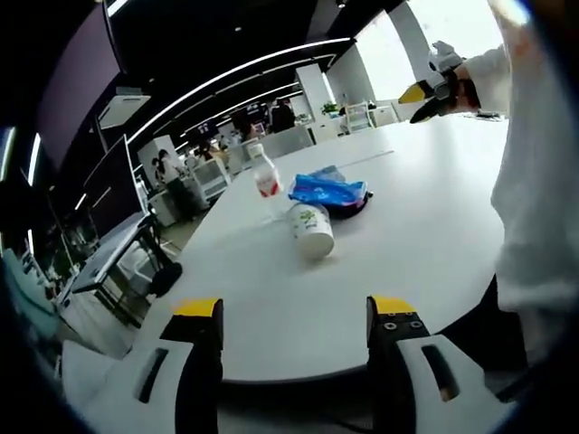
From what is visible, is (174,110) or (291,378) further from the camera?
(174,110)

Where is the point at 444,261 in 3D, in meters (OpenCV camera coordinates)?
(0.192, 0.060, 0.185)

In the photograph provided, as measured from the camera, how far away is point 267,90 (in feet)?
15.94

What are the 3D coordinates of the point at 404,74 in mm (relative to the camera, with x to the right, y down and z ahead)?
(2004, -2561, 2343)

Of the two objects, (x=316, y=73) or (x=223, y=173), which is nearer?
(x=223, y=173)

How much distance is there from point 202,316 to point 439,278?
0.782ft

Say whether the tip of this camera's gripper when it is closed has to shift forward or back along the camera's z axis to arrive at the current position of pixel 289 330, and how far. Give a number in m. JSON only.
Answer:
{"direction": "forward", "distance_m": 0.069}

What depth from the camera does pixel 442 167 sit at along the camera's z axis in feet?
1.25

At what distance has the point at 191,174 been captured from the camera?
2457 millimetres

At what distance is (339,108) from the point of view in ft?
11.36

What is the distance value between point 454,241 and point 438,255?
40 millimetres

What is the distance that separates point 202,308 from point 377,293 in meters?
0.19

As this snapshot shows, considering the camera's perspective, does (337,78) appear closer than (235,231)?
No

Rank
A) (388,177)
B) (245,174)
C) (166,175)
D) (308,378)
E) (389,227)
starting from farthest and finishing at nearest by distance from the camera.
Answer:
(166,175) → (245,174) → (388,177) → (389,227) → (308,378)

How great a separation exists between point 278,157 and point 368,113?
8.974ft

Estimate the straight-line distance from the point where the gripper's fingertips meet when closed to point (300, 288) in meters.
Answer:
0.13

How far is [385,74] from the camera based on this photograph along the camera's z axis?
287.0 cm

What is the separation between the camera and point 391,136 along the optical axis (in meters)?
0.80

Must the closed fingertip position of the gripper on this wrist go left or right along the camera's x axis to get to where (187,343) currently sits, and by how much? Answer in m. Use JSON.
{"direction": "left", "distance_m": 0.044}

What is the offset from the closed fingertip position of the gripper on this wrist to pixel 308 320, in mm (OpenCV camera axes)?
(18, 73, 74)

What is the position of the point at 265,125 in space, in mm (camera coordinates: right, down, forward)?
(-555, -1677, 3278)

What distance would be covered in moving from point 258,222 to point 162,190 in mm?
4041

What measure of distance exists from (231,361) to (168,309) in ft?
0.66

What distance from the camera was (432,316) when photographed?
0.449 feet

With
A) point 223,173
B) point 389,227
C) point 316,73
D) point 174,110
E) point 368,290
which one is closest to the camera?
point 368,290

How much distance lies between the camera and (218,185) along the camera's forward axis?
2.60 meters

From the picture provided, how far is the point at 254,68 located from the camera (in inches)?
155.24
